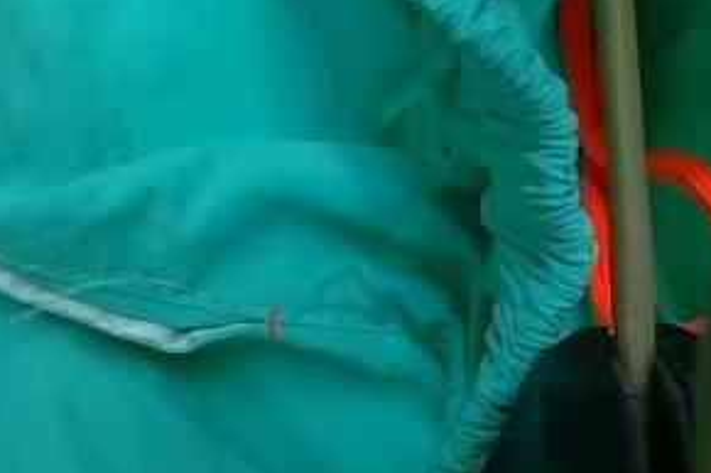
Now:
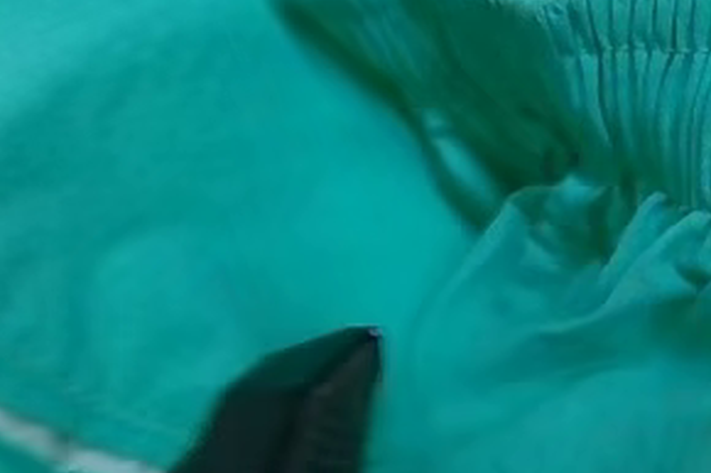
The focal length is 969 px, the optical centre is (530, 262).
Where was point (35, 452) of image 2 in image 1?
out of view
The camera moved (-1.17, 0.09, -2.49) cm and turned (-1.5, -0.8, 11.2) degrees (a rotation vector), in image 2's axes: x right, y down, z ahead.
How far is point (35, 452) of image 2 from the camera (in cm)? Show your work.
Same point in image 1: out of view, so can't triangulate
Depth ≈ 11.3 cm
